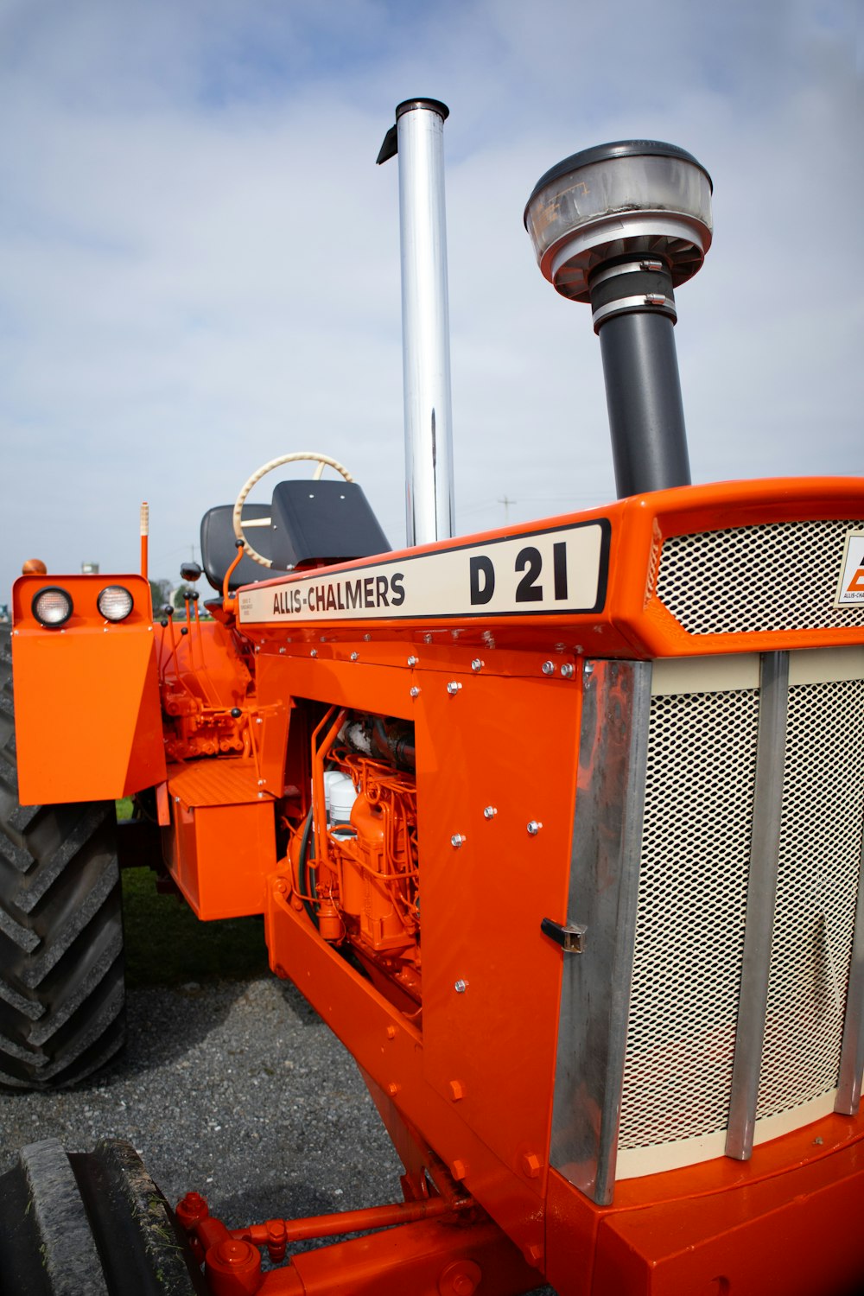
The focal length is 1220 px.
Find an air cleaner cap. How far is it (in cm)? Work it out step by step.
Location: (619, 212)
Opposite edges: (529, 232), (710, 191)
Size in pixels = √((710 − 529)² + (232 − 191)²) = 186 px
Physical size ≈ 32.0 cm
Distance = focal length × physical size / size in pixels = 1220 × 32.0 / 186 = 209.9 cm
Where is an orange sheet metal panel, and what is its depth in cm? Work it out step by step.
Location: (496, 896)
Opposite edges: (485, 666), (516, 1172)
Size in pixels = √((516 − 485)² + (1172 − 666)²) = 507 px
Physical size ≈ 72.4 cm
Distance = focal length × physical size / size in pixels = 1220 × 72.4 / 507 = 174.2 cm
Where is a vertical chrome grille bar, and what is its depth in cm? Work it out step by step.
Location: (601, 925)
Opposite edges: (586, 1194), (617, 665)
Size in pixels = √((617 − 586)² + (1194 − 665)²) = 530 px
Physical size ≈ 66.8 cm
Distance = focal length × physical size / size in pixels = 1220 × 66.8 / 530 = 153.8 cm
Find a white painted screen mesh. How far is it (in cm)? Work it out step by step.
Location: (688, 918)
Opposite edges: (669, 1140), (708, 696)
Size in pixels = √((708 − 669)² + (1140 − 696)²) = 446 px
Physical size ≈ 57.6 cm
Distance = focal length × physical size / size in pixels = 1220 × 57.6 / 446 = 157.6 cm
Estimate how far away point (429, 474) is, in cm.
258.3
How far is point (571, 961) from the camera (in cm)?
157.9
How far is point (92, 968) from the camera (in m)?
2.94
